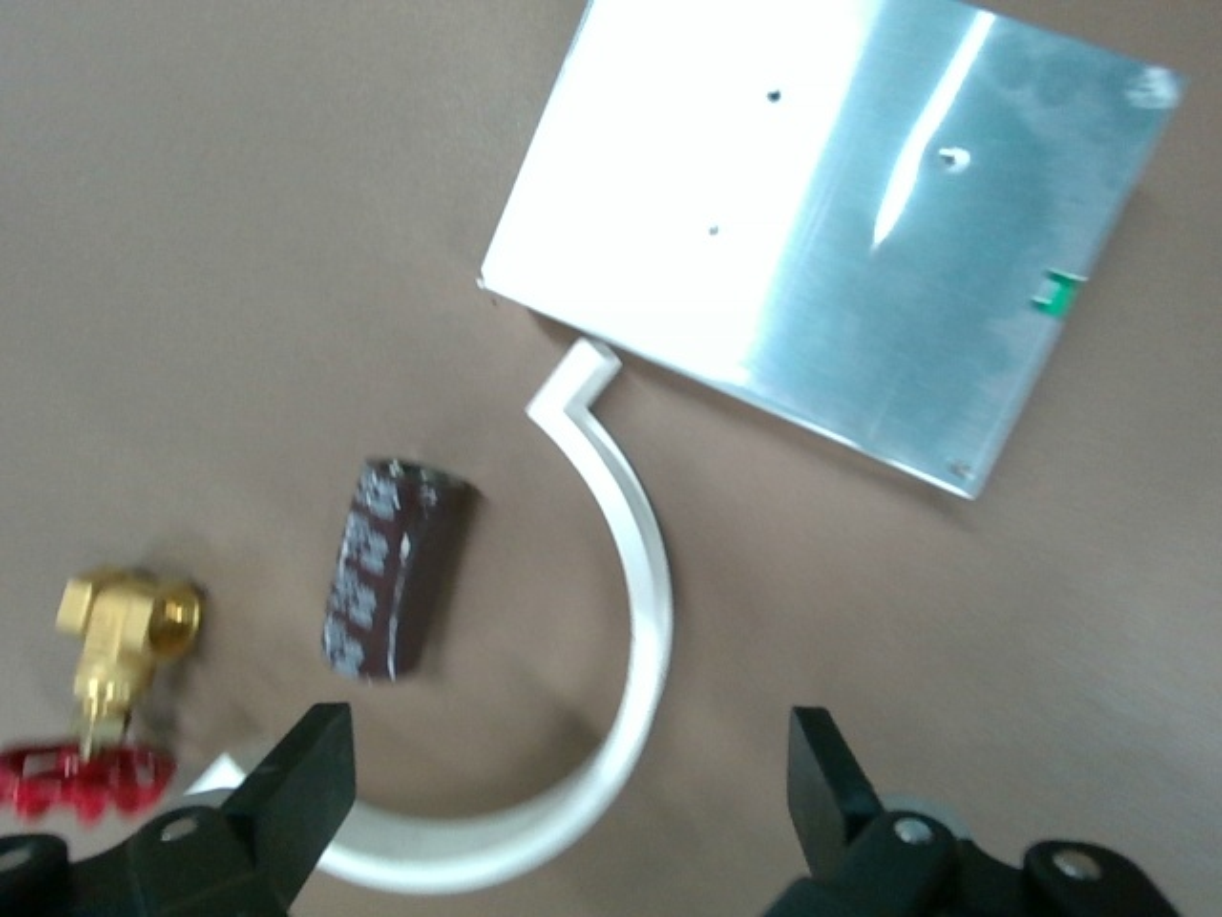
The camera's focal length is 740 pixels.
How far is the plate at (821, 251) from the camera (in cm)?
17.0
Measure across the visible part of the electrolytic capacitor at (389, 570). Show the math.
Real span ≈ 3.6 cm
Opposite edges: (336, 557), (447, 585)
Apparent span = √((447 - 336)² + (585 - 557)²) = 114 px
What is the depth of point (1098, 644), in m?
0.199
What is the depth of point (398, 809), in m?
0.245
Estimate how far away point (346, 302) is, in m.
0.236
